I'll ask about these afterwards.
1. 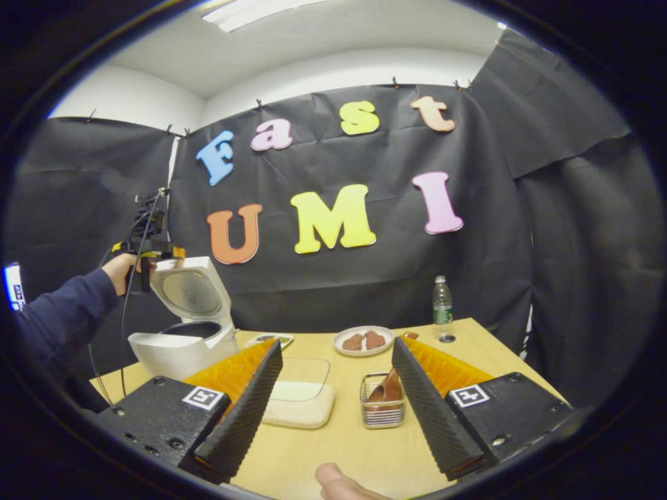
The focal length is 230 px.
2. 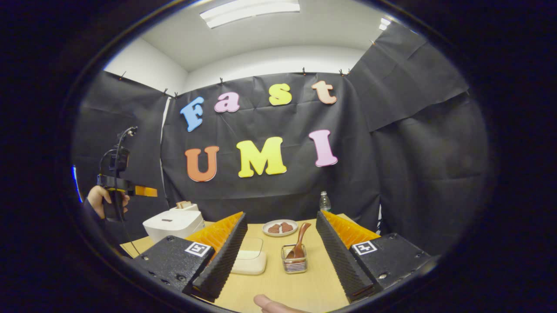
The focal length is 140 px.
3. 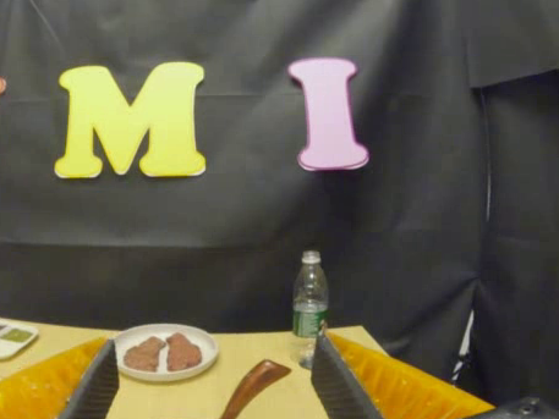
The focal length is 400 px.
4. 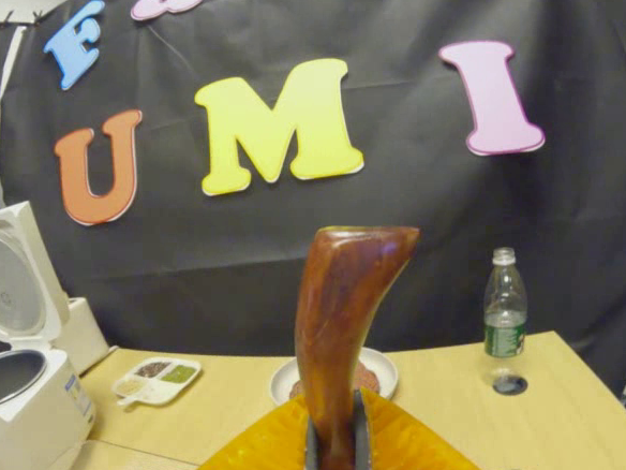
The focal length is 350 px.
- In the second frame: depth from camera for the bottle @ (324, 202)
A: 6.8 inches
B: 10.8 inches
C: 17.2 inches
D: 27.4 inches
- D
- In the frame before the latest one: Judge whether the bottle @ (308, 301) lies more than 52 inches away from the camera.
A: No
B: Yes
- A
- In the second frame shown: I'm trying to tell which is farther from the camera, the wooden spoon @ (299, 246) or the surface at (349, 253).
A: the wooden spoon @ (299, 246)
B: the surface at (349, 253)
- A
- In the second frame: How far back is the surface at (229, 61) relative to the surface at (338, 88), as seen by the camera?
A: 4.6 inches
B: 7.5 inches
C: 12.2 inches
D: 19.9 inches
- D
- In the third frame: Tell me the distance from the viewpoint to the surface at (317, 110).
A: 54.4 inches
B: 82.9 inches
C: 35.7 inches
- C
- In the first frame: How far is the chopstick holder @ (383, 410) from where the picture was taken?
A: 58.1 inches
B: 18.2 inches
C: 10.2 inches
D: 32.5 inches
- C
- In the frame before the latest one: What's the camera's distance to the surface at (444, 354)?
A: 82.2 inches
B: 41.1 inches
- B
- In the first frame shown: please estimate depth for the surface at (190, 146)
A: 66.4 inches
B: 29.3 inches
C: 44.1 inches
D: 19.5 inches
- C
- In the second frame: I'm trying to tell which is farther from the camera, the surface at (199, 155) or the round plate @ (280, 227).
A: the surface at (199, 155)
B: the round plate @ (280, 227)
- A
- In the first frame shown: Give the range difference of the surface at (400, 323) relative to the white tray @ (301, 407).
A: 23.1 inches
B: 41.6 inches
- A
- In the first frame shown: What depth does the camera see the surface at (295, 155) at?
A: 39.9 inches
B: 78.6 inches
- A
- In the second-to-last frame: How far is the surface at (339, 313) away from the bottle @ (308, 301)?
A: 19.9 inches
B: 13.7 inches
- B
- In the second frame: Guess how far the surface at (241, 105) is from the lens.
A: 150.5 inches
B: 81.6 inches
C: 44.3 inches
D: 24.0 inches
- C
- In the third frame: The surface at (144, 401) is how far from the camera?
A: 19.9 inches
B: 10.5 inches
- A
